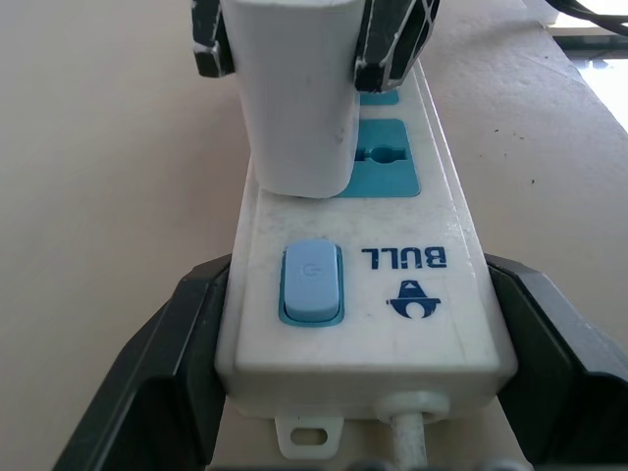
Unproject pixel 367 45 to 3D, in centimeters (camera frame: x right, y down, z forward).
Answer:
(0.9, -3.1, 6.1)

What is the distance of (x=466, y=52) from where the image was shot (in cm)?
20.2

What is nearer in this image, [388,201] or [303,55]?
[303,55]

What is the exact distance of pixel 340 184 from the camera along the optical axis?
93 mm

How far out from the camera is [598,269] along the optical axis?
4.65 inches

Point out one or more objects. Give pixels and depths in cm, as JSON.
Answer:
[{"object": "white charger", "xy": [295, 109], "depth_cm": 7.2}, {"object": "power strip", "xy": [392, 305], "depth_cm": 7.9}]

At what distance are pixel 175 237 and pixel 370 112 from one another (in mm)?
74

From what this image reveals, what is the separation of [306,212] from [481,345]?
4.8 cm

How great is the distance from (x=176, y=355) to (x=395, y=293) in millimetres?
44

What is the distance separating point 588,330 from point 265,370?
57 mm

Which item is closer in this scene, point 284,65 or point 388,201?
point 284,65

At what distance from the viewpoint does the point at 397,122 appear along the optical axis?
0.11 metres

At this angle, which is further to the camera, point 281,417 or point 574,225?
point 574,225

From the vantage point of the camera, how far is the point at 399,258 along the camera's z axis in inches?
3.40

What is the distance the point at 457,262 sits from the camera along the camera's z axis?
0.279 ft

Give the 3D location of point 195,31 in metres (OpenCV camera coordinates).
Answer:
(-0.021, -0.036, 0.067)

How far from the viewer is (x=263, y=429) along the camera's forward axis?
0.300ft

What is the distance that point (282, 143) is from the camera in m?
0.08
